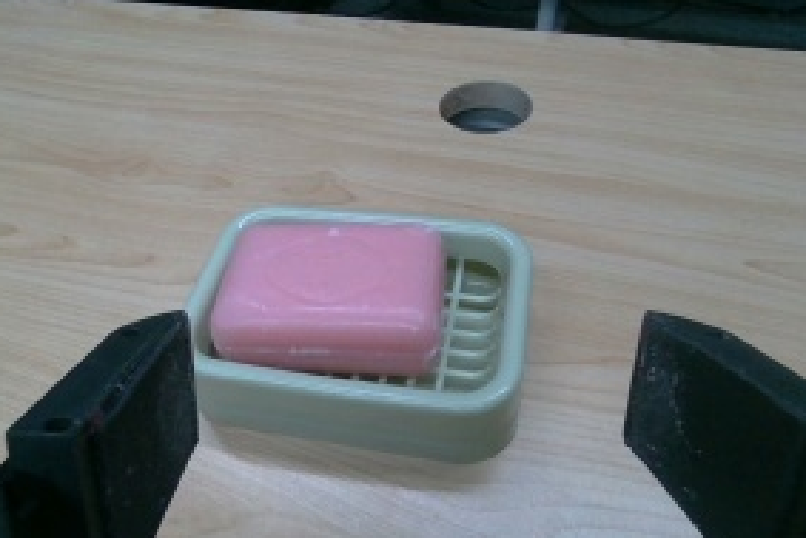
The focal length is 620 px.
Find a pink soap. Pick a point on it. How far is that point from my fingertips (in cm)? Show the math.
Where the fingertips would meet: at (409, 363), depth: about 11.2 cm
Pink soap: at (328, 286), depth: about 20.9 cm
Forward = object depth - fingertip depth = 20.9 - 11.2 = 9.7 cm
Right of the fingertips: about -1.9 cm
Down from the fingertips: about -2.0 cm
Distance = sqrt(forward^2 + right^2 + down^2) = sqrt(9.7^2 + (-1.9)^2 + (-2.0)^2) = 10.1 cm
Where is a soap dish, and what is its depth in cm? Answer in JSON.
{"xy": [440, 417], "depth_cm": 19.3}
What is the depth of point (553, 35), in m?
0.376
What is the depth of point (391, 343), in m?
0.199
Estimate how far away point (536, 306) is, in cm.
25.0
